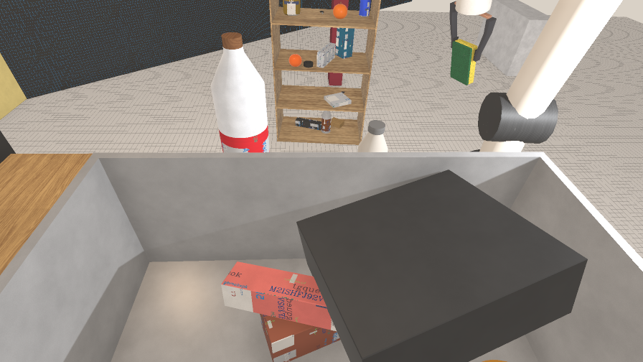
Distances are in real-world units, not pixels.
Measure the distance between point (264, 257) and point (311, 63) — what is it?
1440 millimetres

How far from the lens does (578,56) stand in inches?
20.80

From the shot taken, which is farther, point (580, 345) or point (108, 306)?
point (108, 306)

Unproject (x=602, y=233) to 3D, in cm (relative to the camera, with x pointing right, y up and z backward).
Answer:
(30.5, -5.6, -36.8)

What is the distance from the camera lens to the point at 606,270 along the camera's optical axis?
0.363m

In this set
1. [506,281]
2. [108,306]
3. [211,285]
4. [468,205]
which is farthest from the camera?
[211,285]

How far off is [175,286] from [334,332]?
0.262 metres

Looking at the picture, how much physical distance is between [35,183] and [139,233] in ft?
1.217

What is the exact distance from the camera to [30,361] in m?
0.314

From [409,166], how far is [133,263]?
430 mm

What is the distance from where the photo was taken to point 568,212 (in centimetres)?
41.5

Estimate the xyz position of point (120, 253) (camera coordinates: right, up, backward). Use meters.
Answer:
(-0.281, -0.102, -0.474)

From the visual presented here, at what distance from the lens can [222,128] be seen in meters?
0.582

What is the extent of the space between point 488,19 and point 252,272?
0.796 m

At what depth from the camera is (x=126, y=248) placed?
1.609 feet

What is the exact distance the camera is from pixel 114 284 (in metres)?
0.457

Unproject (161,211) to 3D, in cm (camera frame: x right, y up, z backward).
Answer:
(-23.2, -4.4, -49.0)

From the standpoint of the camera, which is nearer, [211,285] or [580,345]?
[580,345]

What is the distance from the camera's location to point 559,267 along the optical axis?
29.8 centimetres

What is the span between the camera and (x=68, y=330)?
36.6 cm

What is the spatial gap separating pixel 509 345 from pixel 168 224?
52.6 cm

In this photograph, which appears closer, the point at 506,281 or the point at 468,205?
the point at 506,281

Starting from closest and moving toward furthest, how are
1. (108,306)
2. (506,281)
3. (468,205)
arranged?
(506,281) → (468,205) → (108,306)
